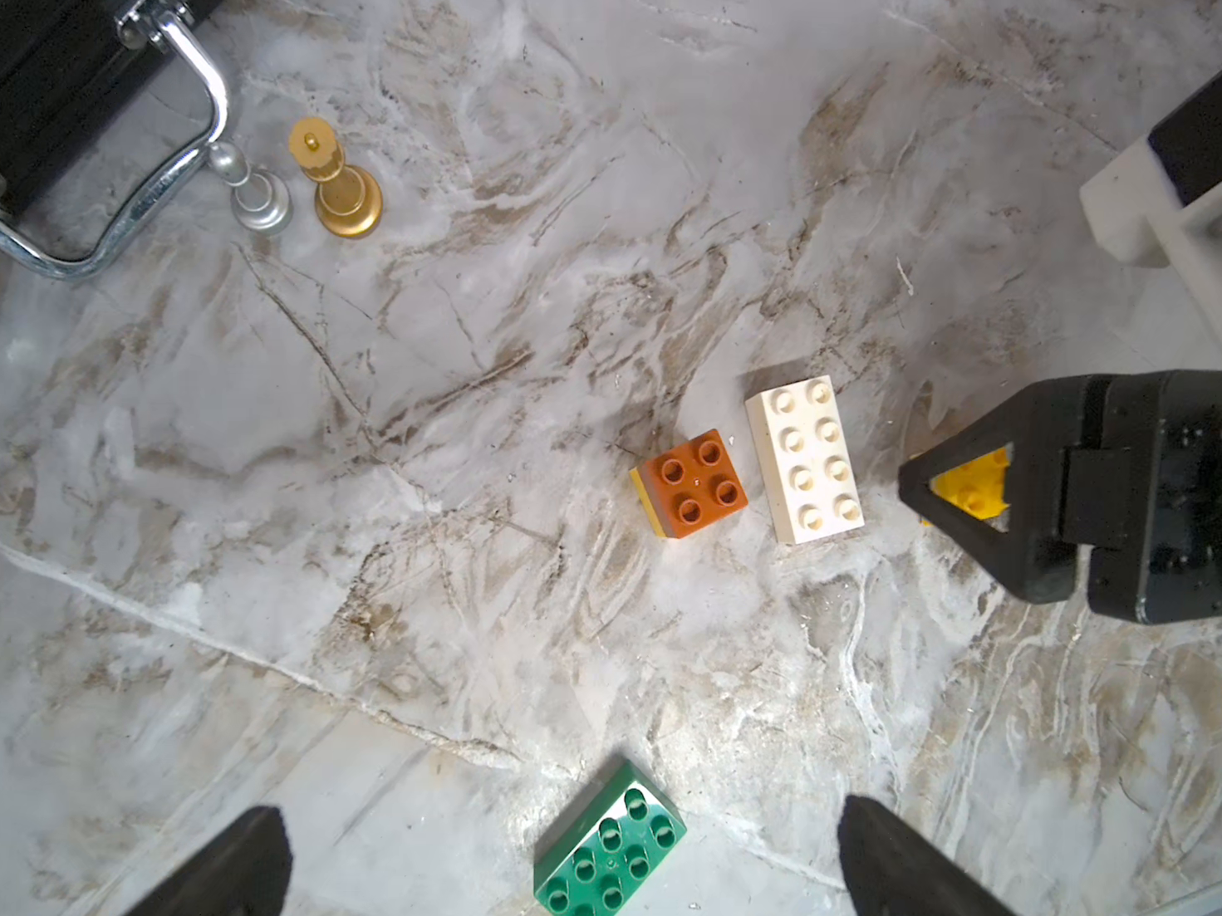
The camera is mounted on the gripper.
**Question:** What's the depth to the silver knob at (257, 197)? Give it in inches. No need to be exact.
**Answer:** 9 inches

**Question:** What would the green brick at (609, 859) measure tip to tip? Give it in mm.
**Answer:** 66 millimetres

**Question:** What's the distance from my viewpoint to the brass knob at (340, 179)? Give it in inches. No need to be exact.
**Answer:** 9 inches

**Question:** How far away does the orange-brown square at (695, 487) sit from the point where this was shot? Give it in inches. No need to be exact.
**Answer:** 9 inches

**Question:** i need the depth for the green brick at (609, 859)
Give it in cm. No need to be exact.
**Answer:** 24 centimetres

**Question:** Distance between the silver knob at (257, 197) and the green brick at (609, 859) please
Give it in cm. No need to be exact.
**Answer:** 30 centimetres

